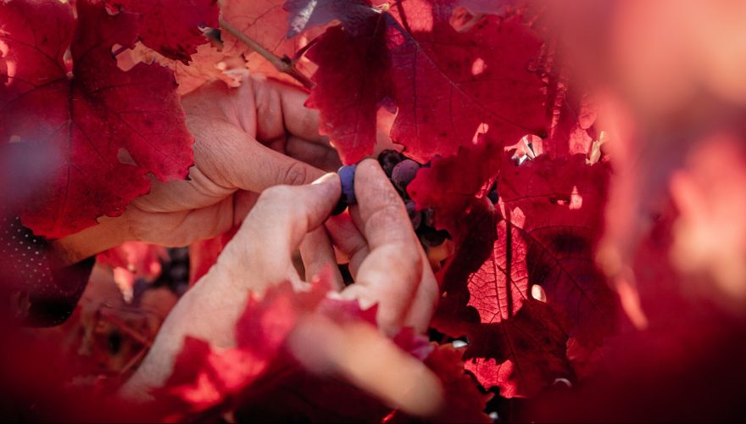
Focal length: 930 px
### How long is the dark purple grape at (346, 188) please?
About 18 mm, I think.

### Measure the dark purple grape at (346, 188) to the red vine leaf at (523, 262), straight line.
Estimated: 70 mm.

### please estimate depth for the dark purple grape at (346, 188)
Looks like 345 mm.

